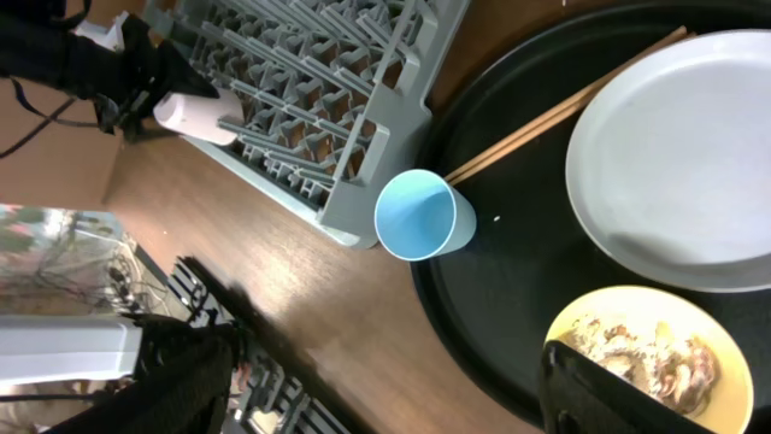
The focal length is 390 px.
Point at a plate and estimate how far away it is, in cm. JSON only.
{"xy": [667, 172], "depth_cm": 31.1}
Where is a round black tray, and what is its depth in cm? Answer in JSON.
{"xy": [496, 288], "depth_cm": 37.5}
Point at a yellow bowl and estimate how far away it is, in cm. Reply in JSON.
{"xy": [641, 303], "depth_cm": 29.0}
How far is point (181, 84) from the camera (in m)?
0.433
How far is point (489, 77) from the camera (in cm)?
38.9
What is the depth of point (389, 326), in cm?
43.7
